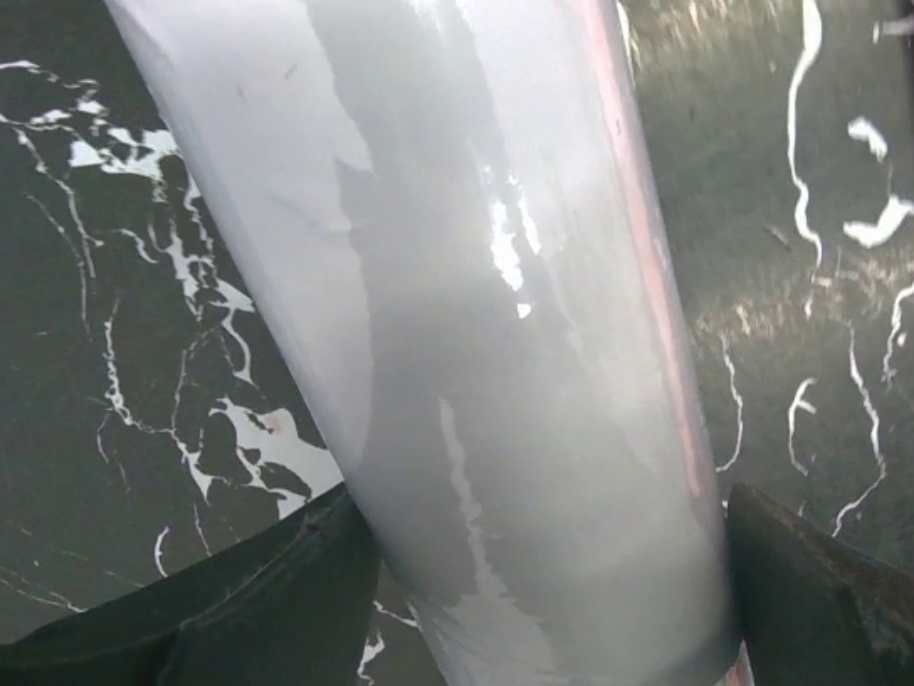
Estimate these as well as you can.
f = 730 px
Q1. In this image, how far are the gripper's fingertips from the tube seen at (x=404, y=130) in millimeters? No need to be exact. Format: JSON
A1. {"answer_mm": 84}

